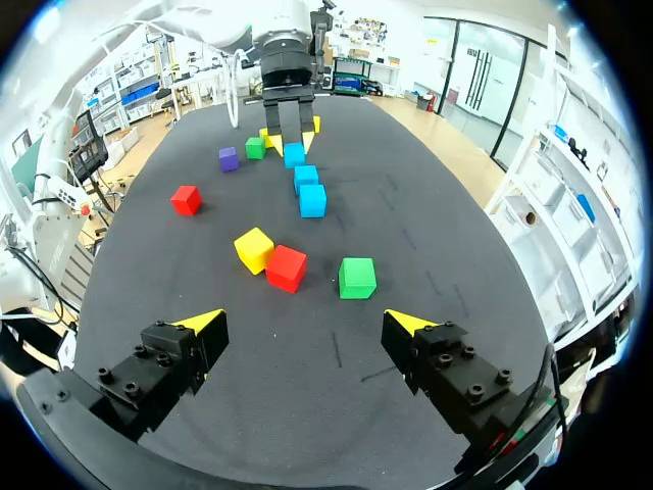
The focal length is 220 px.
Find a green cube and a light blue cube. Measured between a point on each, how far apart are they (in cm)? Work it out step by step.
Green cube: at (357, 278), depth ≈ 19.0 cm
Light blue cube: at (311, 194), depth ≈ 25.8 cm
Difference across the image ≈ 9.8 cm
Depth difference = 25.8 − 19.0 = 6.8 cm
Total distance = √(difference across the image² + depth difference²) = √(9.8² + 6.8²) = 11.9 cm
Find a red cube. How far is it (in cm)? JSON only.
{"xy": [287, 265], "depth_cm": 19.5}
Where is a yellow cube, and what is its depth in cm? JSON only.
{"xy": [255, 249], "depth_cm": 20.2}
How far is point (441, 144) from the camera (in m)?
2.27
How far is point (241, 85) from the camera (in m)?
3.10
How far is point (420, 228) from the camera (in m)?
0.28
